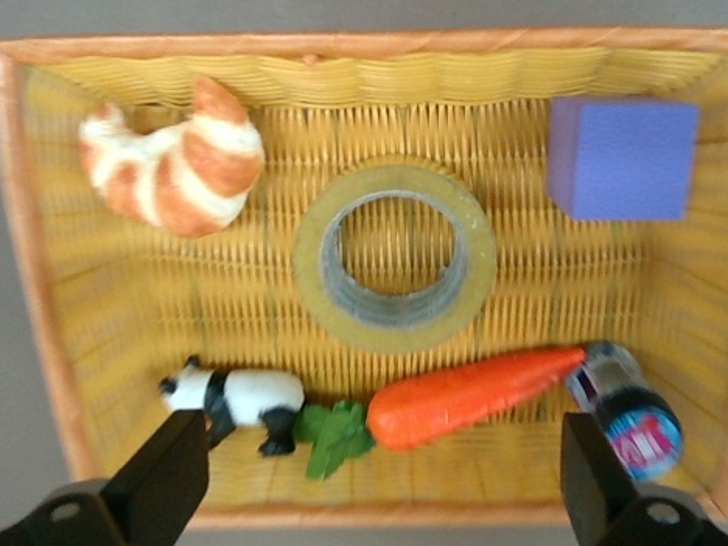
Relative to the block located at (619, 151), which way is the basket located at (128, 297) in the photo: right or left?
left
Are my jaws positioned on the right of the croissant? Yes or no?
yes
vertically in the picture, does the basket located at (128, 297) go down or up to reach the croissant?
up
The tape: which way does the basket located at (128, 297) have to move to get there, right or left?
right
